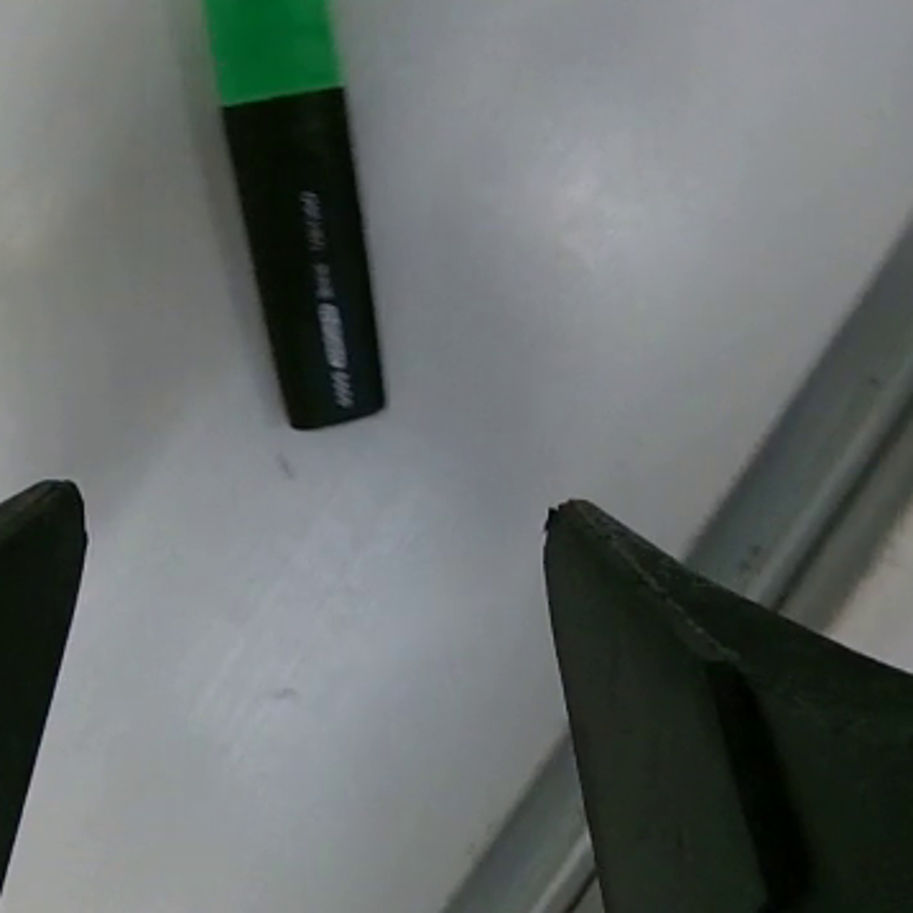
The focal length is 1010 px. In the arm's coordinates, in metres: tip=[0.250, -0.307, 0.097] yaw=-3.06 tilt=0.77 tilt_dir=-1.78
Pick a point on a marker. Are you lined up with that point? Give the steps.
Marker: at (266, 8)
Going straight down, the gripper lands at: (229, 418)
Gap right in the picture ≈ 0.006 m
Gap up in the picture ≈ 0.087 m
Picture right, in the arm's axes = (cos(yaw), sin(yaw)) = (cos(-3.06), sin(-3.06)) = (-0.997, -0.082)
Picture up, in the arm's axes = (-sin(yaw), cos(yaw)) = (0.082, -0.997)
Move = gap right × picture right + gap up × picture up = 0.006 × (-0.997, -0.082) + 0.087 × (0.082, -0.997) = (0.001, -0.087) m
Goal = tip + move = (0.250, -0.307) + (0.001, -0.087) = (0.251, -0.394) m
Distance to move = √(0.001² + (-0.087)²) = 0.087 m
Lined up (within 0.02 m)? 0.087 ≥ 0.02, so no
